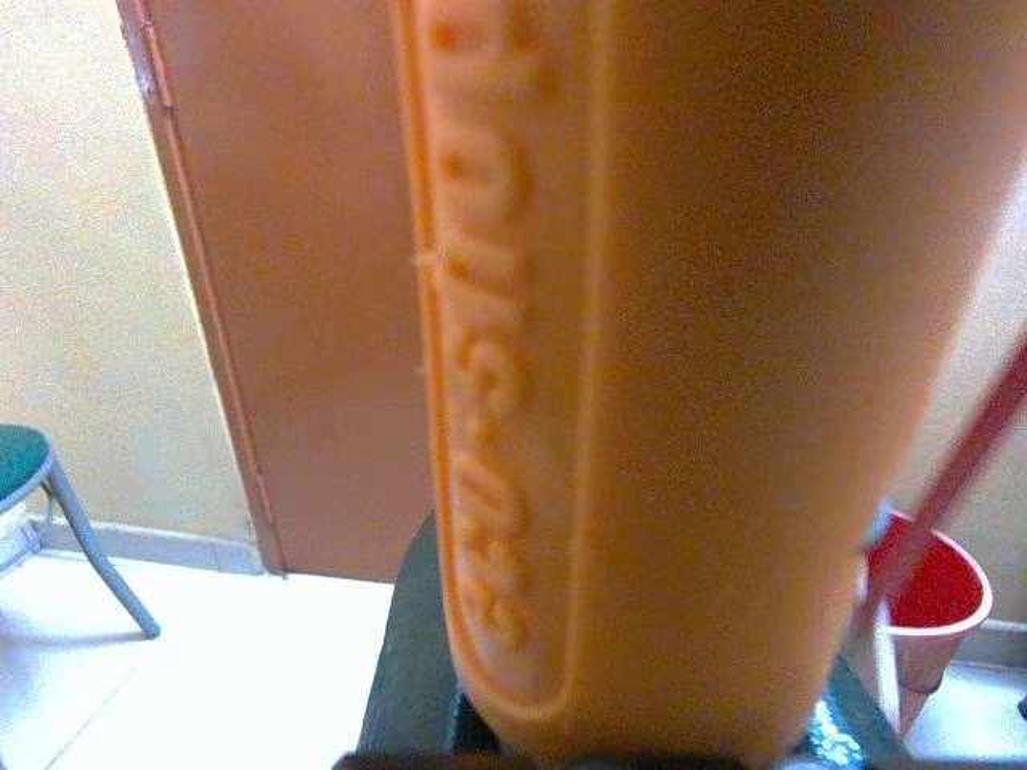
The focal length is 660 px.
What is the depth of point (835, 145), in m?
0.04
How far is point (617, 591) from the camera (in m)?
0.06
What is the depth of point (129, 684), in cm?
109.2
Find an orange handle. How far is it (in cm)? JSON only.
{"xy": [674, 355], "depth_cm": 5.2}
